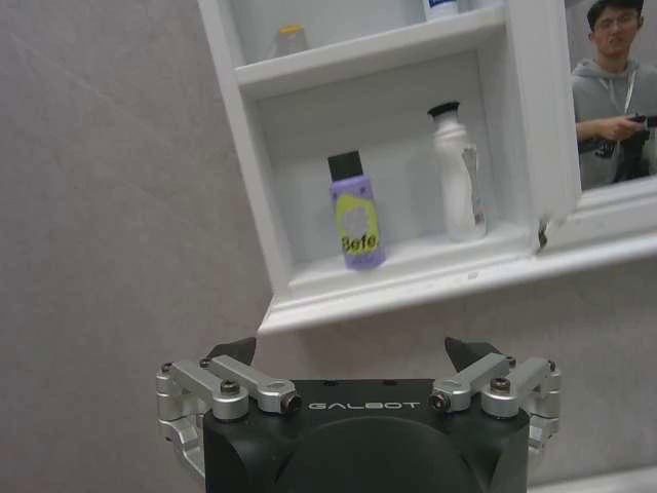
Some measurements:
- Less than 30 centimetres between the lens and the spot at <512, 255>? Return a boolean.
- false
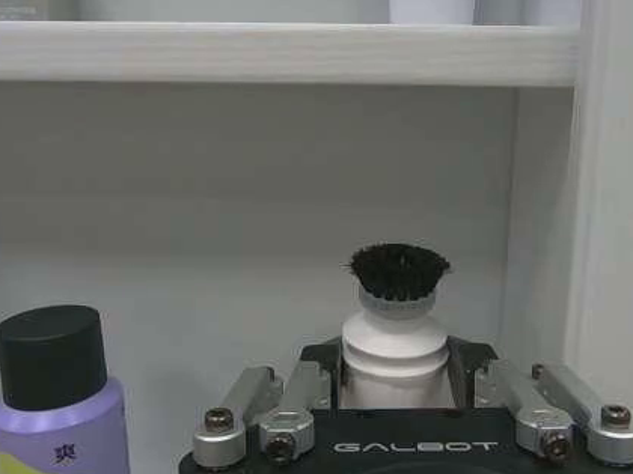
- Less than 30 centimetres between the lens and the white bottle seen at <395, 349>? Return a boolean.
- true
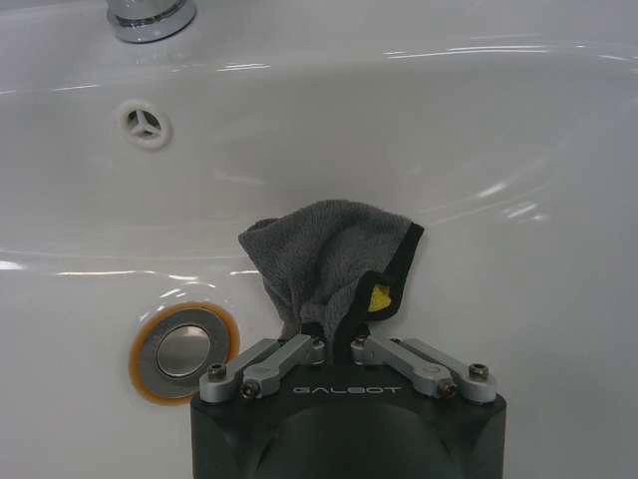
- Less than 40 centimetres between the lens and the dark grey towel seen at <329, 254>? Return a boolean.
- true
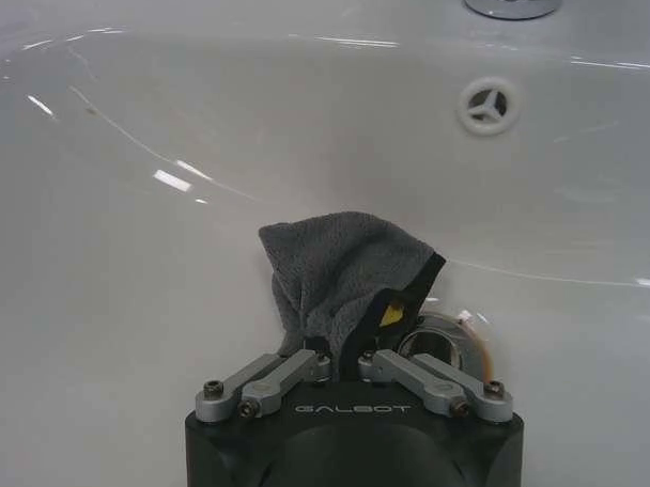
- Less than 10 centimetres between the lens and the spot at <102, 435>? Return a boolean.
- false
